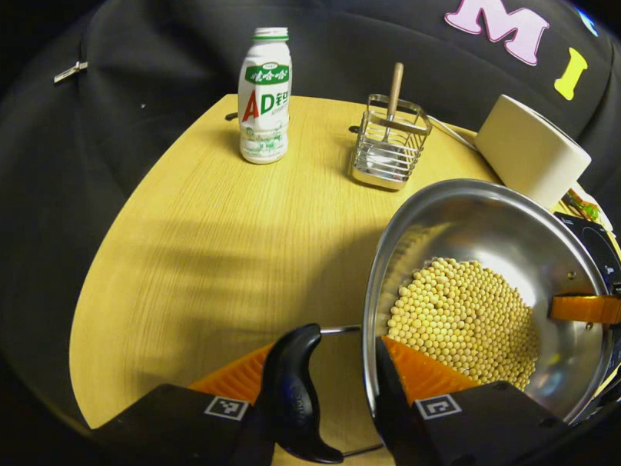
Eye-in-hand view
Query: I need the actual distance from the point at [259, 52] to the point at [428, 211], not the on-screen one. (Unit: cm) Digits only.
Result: 24.1
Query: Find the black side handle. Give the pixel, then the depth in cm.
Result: [294, 391], 8.6 cm
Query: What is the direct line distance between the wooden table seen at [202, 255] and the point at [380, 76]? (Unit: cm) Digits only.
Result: 62.6
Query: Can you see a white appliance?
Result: Yes.
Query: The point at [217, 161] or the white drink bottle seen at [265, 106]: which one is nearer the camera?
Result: white drink bottle seen at [265, 106]
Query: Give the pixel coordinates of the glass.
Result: No glass in view.
